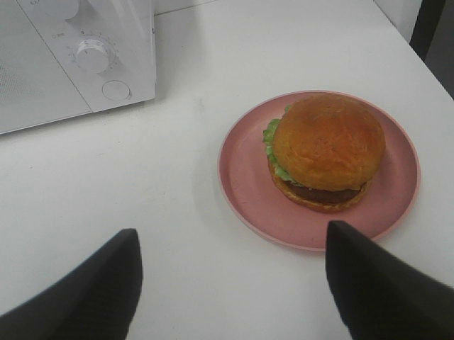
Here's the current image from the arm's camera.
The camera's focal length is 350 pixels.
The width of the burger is 117 mm.
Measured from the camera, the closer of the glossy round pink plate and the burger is the burger.
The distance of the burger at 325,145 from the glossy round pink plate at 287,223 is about 107 mm.
